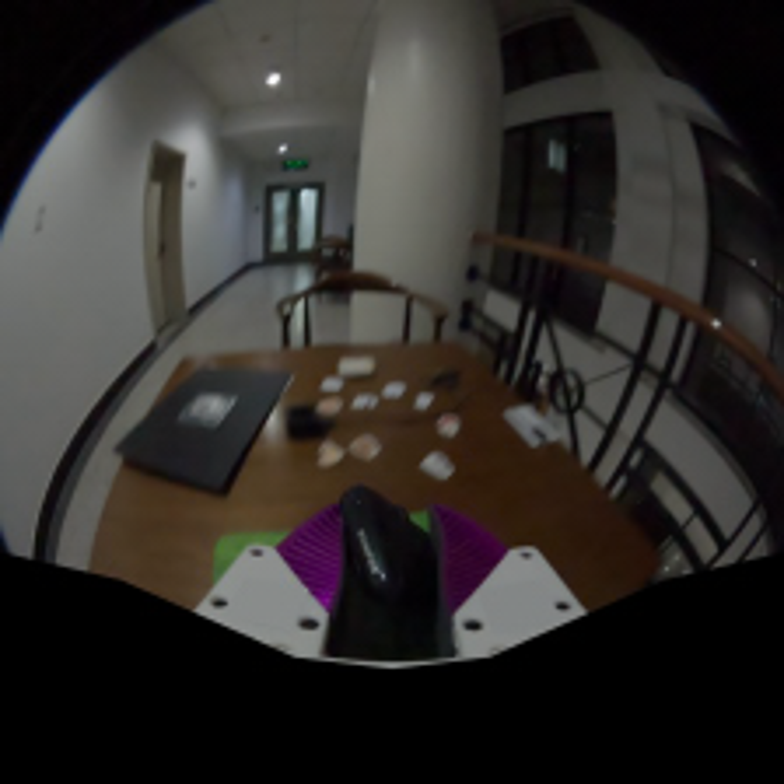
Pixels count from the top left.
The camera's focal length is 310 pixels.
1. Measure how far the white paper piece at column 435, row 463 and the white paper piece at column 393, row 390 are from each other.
19.4 centimetres
